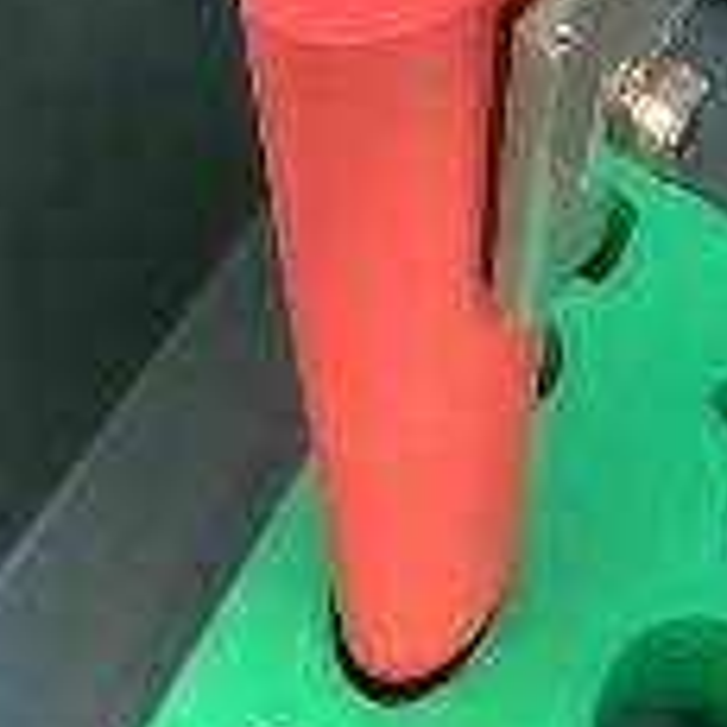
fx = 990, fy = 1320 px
- point x=319, y=369 distance from lens (m): 0.147
- lens-to-point x=237, y=546 distance (m): 0.301
- farther of point x=470, y=211 and point x=243, y=274: point x=243, y=274
- lens-to-point x=230, y=546 distance (m): 0.301
